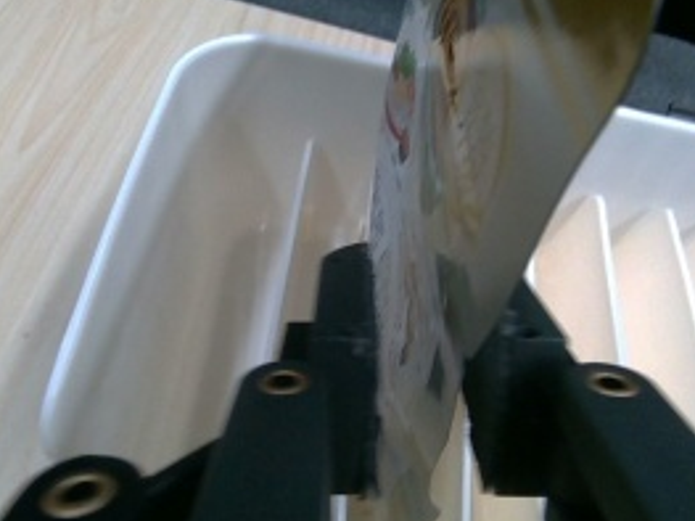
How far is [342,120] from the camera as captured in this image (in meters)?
0.219

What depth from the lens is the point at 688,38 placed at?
1.249 meters

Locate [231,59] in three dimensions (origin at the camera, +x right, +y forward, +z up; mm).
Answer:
(-38, 190, 67)

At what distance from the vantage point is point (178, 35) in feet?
0.971

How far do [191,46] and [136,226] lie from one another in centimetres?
16.7

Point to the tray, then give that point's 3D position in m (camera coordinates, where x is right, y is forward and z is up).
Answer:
(146, 204), at (-0.057, 0.164, 0.016)

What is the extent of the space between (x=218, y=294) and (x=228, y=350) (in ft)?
0.074

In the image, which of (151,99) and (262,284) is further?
(151,99)

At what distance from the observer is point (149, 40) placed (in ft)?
0.953

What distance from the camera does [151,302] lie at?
192 millimetres

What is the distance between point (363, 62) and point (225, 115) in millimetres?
52

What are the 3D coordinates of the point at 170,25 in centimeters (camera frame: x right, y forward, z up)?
(-9.2, 29.9, 12.2)

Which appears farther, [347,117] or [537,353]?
[347,117]

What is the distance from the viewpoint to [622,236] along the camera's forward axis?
22.9 centimetres

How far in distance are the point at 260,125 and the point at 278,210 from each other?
0.037 meters

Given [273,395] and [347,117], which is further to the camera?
[347,117]

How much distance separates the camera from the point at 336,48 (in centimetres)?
20.1

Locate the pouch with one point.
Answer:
(463, 165)

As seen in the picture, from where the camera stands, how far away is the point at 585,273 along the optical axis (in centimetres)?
21.2
